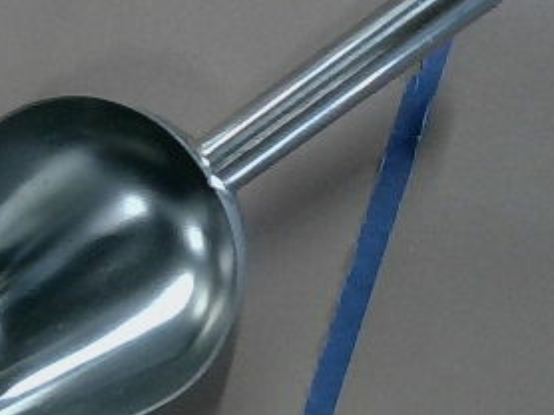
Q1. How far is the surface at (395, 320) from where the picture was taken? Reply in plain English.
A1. The distance from the camera to the surface at (395, 320) is 30.3 cm.

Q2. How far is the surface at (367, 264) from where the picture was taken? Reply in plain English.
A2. The distance from the camera to the surface at (367, 264) is 30.5 cm.

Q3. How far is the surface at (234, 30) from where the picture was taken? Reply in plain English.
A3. The distance from the camera to the surface at (234, 30) is 31.0 cm.

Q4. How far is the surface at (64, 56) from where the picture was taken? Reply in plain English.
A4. The distance from the camera to the surface at (64, 56) is 31.3 cm.

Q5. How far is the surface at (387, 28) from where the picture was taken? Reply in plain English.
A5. The distance from the camera to the surface at (387, 28) is 25.7 cm.

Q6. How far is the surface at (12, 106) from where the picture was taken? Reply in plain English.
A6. The distance from the camera to the surface at (12, 106) is 31.4 cm.

